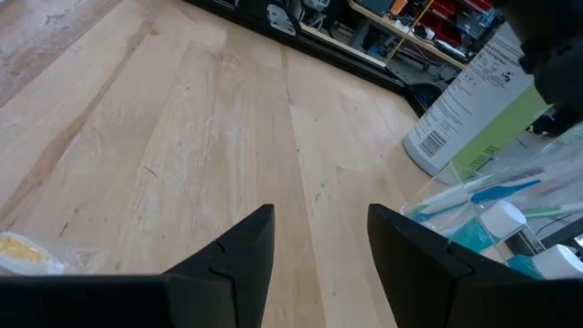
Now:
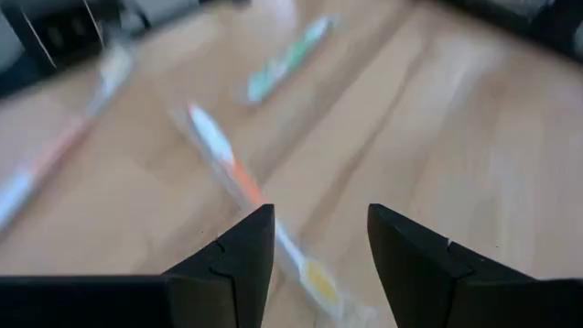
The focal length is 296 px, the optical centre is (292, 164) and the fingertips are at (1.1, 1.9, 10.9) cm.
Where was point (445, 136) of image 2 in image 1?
[175, 96]
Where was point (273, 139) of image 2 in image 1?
out of view
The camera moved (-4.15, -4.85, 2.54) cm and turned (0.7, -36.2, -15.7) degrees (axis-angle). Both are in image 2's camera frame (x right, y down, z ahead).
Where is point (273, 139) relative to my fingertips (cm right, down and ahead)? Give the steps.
Match in image 1: out of view, so can't triangulate
Depth by eye ≈ 23.9 cm
Right of the camera = (x − centre x) × depth ÷ focal length = (273 − 292) × 23.9 ÷ 296 = -1.5 cm
Down from the camera = (y − centre y) × depth ÷ focal length = (139 − 164) × 23.9 ÷ 296 = -2.0 cm
Offset = (right, down, depth) − fingertips = (-1.5, -2.0, 23.9) − (1.1, 1.9, 10.9) = (-2.6, -3.9, 13.0) cm
Would closing now pinch that exact spot? no
